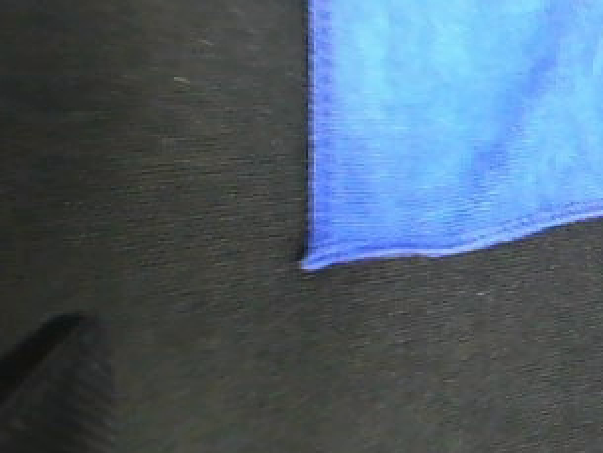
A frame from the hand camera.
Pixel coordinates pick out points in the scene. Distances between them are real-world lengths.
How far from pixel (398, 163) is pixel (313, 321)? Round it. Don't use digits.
Five centimetres.
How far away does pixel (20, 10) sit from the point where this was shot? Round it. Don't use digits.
Twenty-one centimetres.
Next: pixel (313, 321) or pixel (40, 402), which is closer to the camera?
Pixel (40, 402).
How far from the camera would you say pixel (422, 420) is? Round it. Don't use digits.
Twenty-six centimetres.
